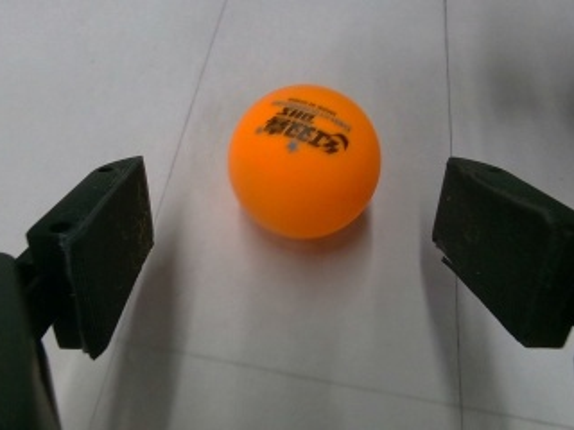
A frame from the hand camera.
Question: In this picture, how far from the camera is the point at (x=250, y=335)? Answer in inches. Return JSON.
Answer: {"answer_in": 4.1}

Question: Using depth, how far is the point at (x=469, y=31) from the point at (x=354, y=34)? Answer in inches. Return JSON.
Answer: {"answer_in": 2.1}

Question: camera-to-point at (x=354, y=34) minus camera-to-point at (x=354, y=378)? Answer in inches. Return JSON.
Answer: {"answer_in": 2.2}

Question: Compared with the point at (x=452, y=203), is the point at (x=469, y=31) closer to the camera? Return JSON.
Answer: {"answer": false}

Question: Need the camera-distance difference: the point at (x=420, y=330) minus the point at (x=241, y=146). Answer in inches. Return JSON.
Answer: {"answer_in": 0.8}

